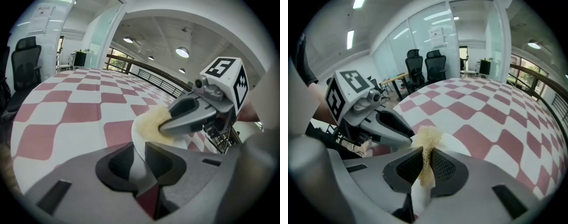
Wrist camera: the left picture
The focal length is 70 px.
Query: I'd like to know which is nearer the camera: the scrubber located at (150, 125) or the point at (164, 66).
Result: The scrubber located at (150, 125)
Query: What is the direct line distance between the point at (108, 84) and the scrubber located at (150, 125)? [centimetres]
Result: 28.7 cm
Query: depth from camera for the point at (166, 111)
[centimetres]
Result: 12.1 cm
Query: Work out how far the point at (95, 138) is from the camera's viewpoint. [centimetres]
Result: 9.5 cm
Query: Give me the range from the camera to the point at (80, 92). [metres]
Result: 0.164 m
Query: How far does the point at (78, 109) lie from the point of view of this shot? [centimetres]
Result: 11.9 cm
